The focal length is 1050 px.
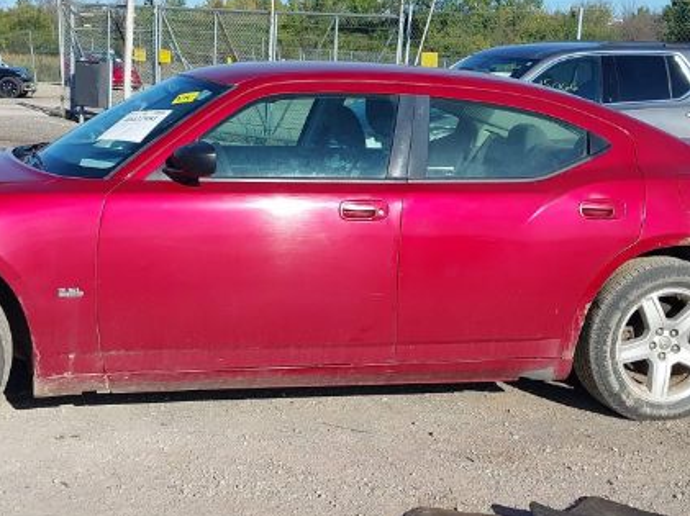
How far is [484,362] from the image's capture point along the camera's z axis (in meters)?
4.66

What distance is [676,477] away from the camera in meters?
4.27

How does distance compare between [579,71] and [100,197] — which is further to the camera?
[579,71]

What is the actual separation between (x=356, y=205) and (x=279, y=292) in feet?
1.57

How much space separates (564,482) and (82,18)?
2155cm

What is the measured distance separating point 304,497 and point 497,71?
6.70 metres

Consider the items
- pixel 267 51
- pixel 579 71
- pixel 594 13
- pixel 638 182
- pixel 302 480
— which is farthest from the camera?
pixel 594 13

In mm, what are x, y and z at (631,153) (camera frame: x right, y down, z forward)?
(1314, -482, 4851)

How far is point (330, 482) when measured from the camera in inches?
159

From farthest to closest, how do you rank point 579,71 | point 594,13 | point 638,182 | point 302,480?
1. point 594,13
2. point 579,71
3. point 638,182
4. point 302,480

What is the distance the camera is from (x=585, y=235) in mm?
4648

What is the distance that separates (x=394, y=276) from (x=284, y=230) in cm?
51

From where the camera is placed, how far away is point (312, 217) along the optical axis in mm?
4289

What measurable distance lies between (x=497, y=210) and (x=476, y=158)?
279 millimetres

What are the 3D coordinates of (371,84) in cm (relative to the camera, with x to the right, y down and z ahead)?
(11, -77, 461)

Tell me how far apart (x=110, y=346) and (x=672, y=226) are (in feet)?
8.32

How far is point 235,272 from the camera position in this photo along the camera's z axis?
4227 millimetres

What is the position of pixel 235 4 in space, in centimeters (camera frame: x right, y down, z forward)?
(-443, -1023, 4196)

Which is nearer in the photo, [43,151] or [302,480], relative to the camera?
[302,480]

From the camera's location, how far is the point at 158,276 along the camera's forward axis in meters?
4.16

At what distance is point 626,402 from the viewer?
4.83 m

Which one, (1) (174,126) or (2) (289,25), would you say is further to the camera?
(2) (289,25)

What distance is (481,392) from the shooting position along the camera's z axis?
206 inches
